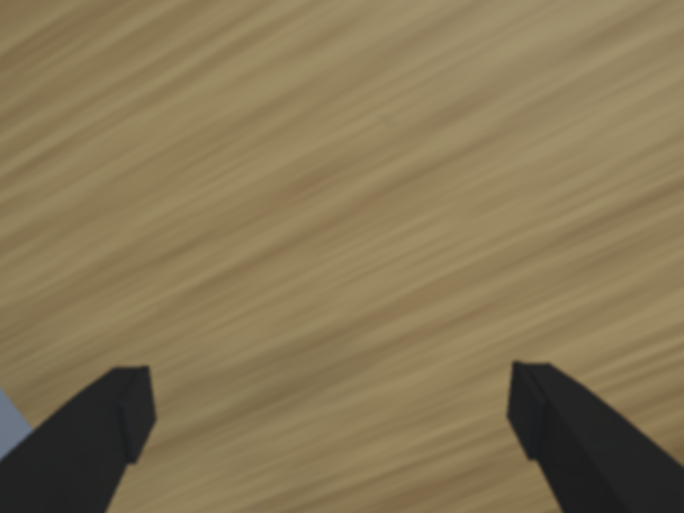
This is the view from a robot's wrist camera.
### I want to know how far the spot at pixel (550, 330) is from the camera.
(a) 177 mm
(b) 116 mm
a

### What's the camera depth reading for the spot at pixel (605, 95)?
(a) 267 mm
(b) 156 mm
b

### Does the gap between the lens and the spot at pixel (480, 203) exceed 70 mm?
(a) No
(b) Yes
b

